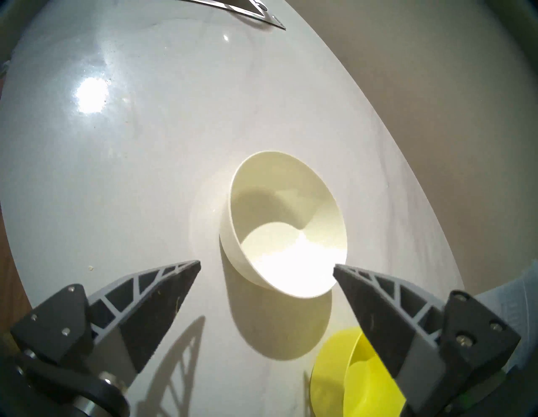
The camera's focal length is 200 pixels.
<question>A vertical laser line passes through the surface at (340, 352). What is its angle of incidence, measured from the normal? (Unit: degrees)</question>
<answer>74</answer>
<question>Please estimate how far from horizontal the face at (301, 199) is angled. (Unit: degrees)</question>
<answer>82</answer>
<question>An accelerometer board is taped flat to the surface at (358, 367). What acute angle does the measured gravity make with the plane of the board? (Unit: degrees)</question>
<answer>89</answer>
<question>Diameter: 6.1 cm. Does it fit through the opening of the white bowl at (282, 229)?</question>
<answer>Yes</answer>
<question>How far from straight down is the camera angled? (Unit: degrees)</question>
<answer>43</answer>
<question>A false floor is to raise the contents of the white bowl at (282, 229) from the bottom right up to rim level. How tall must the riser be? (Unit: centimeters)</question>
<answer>4.5</answer>
